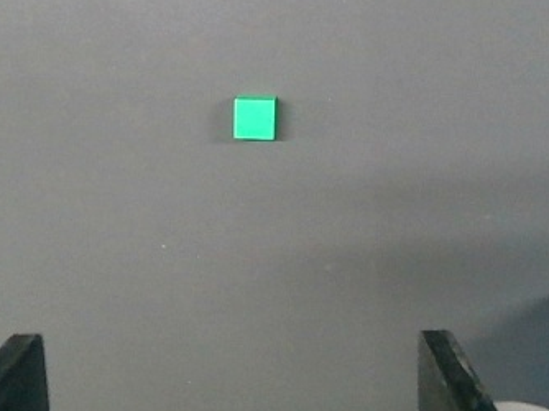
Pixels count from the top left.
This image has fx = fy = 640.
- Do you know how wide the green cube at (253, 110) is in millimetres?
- 36 mm
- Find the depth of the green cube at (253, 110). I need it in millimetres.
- 558 mm
